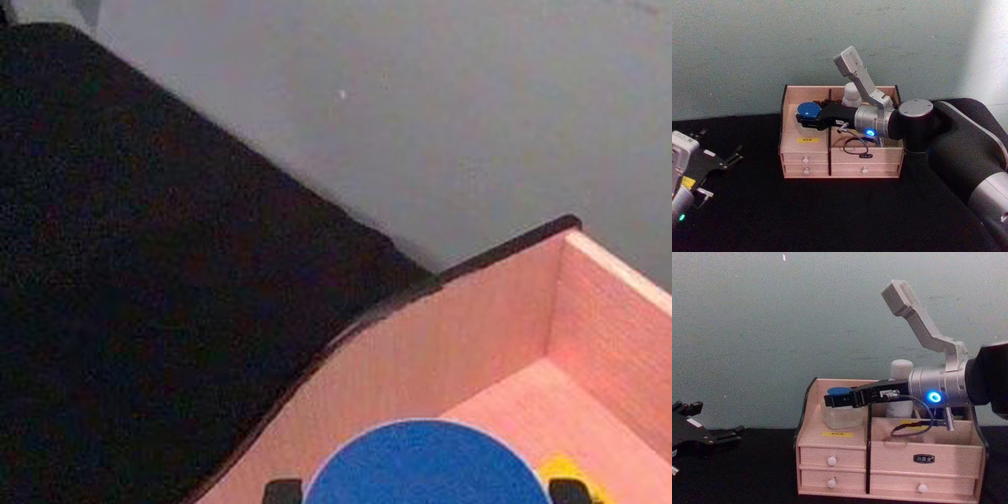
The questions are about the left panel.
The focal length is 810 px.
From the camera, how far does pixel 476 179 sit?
384 millimetres

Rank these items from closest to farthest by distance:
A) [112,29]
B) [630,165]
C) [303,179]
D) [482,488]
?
[482,488] < [630,165] < [303,179] < [112,29]

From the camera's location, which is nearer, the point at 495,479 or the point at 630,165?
the point at 495,479

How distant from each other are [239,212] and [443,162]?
0.15 metres

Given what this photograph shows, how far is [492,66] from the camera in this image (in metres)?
0.34

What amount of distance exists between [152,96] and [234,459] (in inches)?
17.68

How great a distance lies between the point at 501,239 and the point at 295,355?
11.6cm

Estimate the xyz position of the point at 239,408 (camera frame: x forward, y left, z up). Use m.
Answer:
(0.379, 0.045, -0.073)

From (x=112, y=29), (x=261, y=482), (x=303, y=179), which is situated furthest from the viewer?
(x=112, y=29)

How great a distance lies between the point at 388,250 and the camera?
1.512 ft

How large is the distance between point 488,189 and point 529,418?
150 millimetres

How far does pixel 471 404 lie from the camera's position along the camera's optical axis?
262mm

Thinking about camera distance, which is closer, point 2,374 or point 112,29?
point 2,374

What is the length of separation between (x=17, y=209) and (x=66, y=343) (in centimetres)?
13.3

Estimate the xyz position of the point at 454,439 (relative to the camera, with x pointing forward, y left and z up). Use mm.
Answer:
(152, -23, -36)

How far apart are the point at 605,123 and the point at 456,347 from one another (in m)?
0.12

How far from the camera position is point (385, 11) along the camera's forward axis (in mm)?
384

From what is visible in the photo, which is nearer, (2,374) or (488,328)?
(488,328)

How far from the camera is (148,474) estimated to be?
35.3 centimetres

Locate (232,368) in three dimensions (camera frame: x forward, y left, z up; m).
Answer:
(0.399, 0.050, -0.057)

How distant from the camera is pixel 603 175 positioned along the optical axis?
1.047ft

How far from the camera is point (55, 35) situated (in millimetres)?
714

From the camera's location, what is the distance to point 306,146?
0.50 metres
